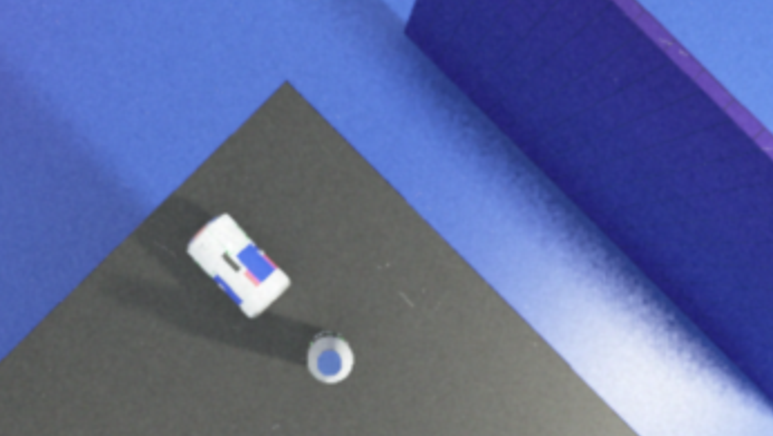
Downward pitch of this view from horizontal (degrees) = 86°
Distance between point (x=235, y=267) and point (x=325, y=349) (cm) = 15.5 centimeters
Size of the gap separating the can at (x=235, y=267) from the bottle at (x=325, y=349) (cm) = 7.1 centimeters
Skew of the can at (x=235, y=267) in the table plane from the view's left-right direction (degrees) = 46°
